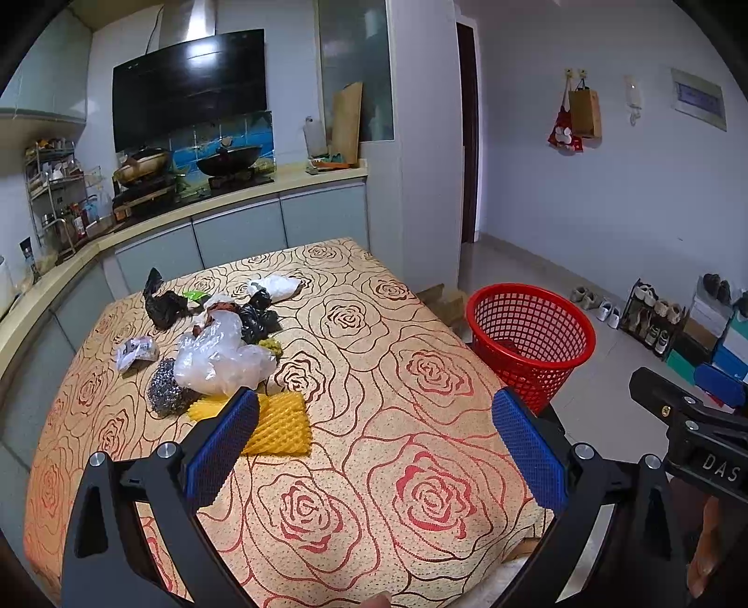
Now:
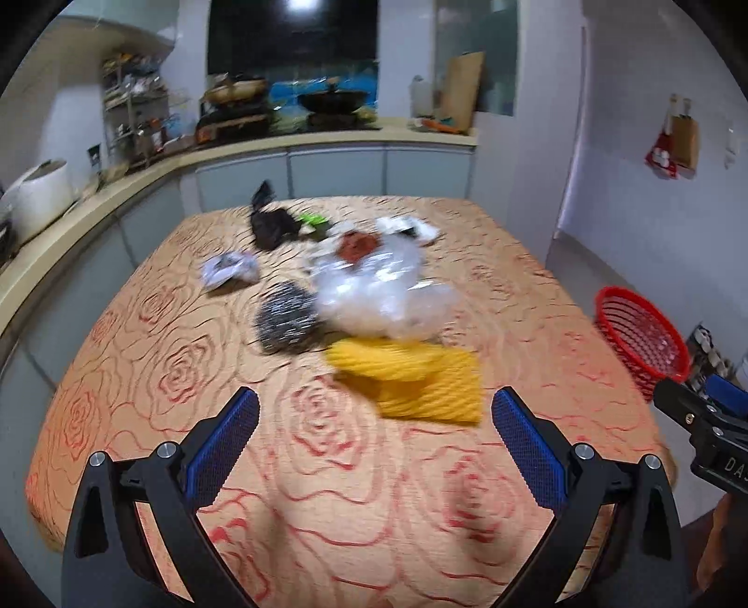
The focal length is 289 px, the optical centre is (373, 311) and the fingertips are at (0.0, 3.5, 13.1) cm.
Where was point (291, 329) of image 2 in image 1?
[168, 397]
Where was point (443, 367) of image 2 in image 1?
[268, 410]
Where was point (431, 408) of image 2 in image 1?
[262, 444]
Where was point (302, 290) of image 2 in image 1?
[172, 364]
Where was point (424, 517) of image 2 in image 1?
[265, 531]
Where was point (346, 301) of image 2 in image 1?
[187, 371]
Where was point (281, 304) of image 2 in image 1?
[160, 378]
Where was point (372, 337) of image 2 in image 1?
[217, 394]
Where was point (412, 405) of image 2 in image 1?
[249, 443]
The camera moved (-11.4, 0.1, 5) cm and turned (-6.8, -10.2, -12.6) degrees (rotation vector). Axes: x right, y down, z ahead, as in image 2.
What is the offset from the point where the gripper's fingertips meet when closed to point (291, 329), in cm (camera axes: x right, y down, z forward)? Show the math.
Same point in image 1: (168, 397)
Lens distortion: too large to triangulate
Depth by eye ≈ 23.1 cm
Right of the camera ≈ -6.8 cm
Down from the camera ≈ 1.6 cm
Offset = (right, down, depth) − fingertips = (-6.8, 1.6, 23.1) − (0.0, 3.5, 13.1) = (-6.8, -1.9, 10.0) cm
Between the fingers? no
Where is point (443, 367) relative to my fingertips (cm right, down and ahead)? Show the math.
Same point in image 1: (268, 410)
Lens distortion: too large to triangulate
Depth by eye ≈ 20.6 cm
Right of the camera ≈ 5.2 cm
Down from the camera ≈ 4.2 cm
Offset = (right, down, depth) − fingertips = (5.2, 4.2, 20.6) − (0.0, 3.5, 13.1) = (5.2, 0.7, 7.5) cm
Between the fingers? no
